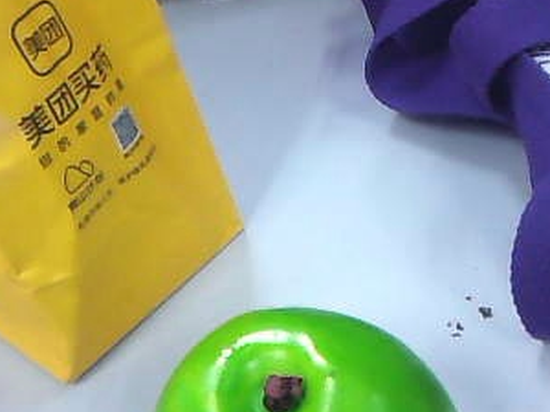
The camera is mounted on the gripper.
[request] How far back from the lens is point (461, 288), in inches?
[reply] 11.8 in, roughly.
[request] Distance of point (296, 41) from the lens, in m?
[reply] The depth is 0.450 m.
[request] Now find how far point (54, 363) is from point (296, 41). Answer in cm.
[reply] About 23.0 cm, straight-line.
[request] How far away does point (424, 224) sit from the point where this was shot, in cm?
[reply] Depth: 32.6 cm.
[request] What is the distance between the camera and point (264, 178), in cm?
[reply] About 36.7 cm.
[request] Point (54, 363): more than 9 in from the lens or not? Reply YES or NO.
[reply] YES
